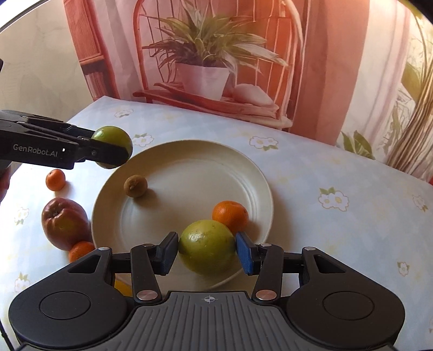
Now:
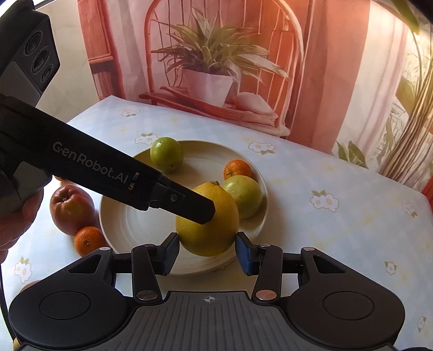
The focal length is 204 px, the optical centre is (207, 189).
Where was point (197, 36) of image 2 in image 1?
[189, 27]
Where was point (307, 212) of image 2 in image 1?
[315, 212]
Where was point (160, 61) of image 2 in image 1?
[152, 56]
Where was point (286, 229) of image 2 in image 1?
[294, 233]
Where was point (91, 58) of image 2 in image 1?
[82, 59]
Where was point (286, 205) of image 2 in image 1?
[293, 206]
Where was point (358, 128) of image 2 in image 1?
[363, 117]
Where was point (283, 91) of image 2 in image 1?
[283, 81]
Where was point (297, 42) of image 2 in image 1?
[296, 28]
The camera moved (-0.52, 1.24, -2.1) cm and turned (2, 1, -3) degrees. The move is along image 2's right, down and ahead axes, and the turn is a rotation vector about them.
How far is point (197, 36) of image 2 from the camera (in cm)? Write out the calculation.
In image 1: (189, 27)
Lens distortion: too large to triangulate
Depth by eye ≈ 35.7 cm
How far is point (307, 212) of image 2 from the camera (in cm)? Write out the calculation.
In image 1: (315, 212)
Lens distortion: too large to triangulate
Depth by eye ≈ 23.5 cm
